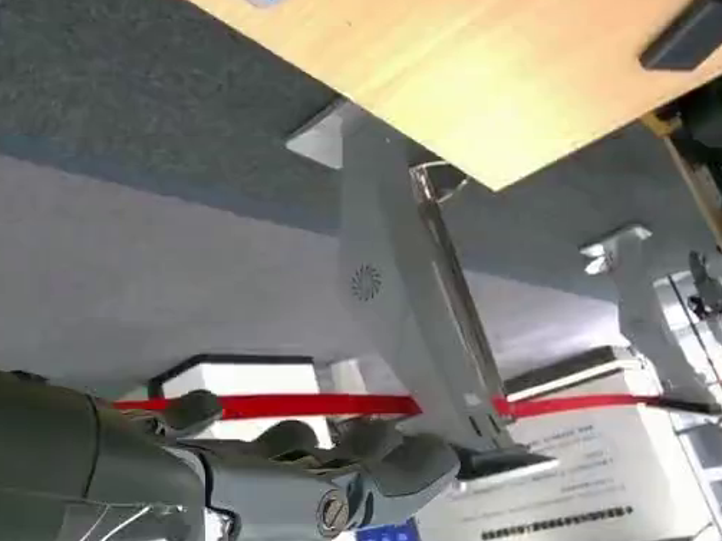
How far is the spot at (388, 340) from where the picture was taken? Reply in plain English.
The estimated depth of the spot at (388, 340) from the camera is 149.5 centimeters.
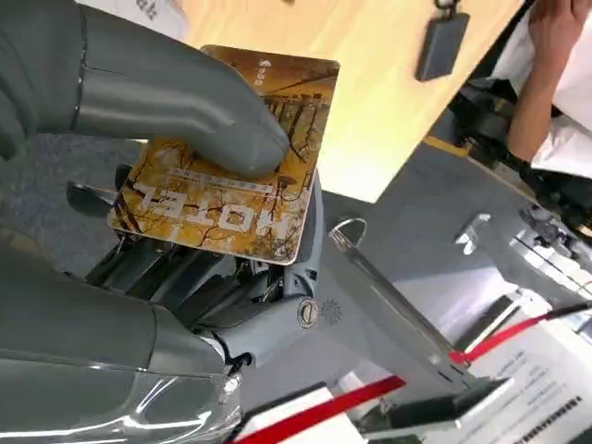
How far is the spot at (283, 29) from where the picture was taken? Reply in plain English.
The estimated depth of the spot at (283, 29) from the camera is 34.0 centimeters.
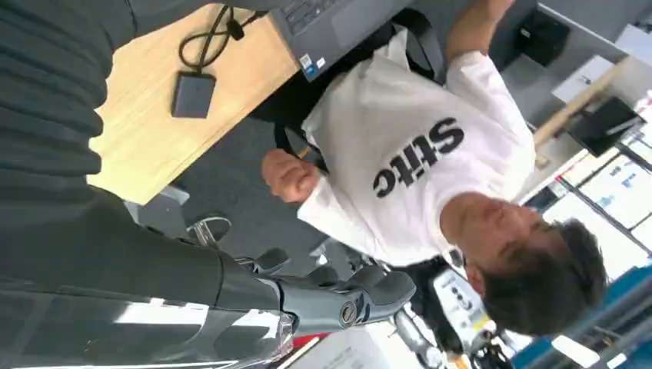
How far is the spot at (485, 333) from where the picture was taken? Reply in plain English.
The estimated depth of the spot at (485, 333) from the camera is 162.3 centimeters.
